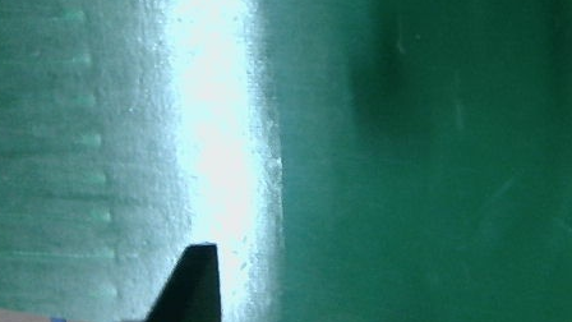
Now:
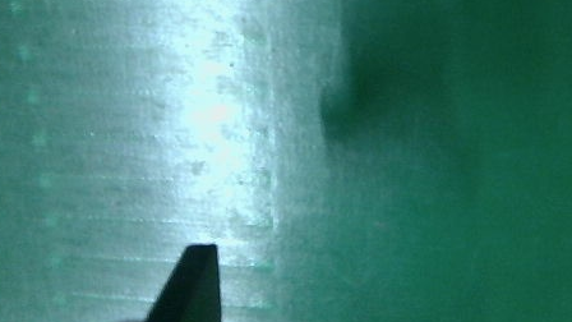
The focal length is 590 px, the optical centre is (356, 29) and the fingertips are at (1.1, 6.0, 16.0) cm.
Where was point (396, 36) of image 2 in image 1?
[401, 15]
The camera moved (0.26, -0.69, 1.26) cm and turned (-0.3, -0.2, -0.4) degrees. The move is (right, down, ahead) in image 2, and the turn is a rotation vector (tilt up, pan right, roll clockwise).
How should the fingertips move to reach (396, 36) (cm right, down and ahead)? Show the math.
Match in image 1: (401, 15)
Lens distortion: small
Without the rotation = (401, 15) rotated by (0.3, 0.2, 0.4) degrees = (403, 12)
Disparity in y = 12 - 36 = -24 px
Pixels from centre = 12 - 29 = -17 px
Depth = (focal length * move down - pixels from centre * move ahead) / disparity = (590 * (-0.69) - (-17) * 1.26) / (-24) = (-407.1 - (-21.42)) / (-24) = -385.68 / (-24) = 16.1 cm
Right of the camera = (x - centre x) * depth / focal length = (396 - 356) * 16.1 / 590 = 1.1 cm
Down from the camera = (y - centre y) * depth / focal length = (36 - 29) * 16.1 / 590 = 0.2 cm
Offset = (right, down, depth) - fingertips = (1.1, 0.2, 16.1) - (1.1, 6.0, 16.0) = (0.0, -5.8, 0.1) cm
Between the fingers? no
